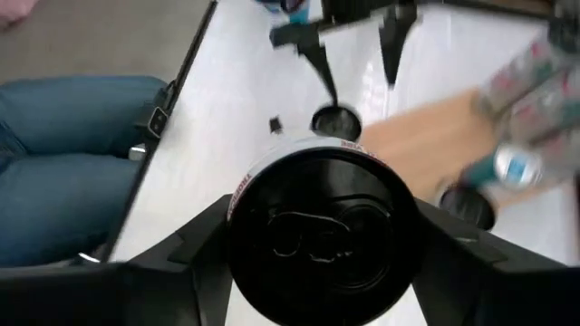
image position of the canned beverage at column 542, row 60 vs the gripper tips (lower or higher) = higher
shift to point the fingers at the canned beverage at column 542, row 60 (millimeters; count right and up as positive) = 308, 49
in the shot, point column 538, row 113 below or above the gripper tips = above
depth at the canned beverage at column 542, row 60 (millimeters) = 367
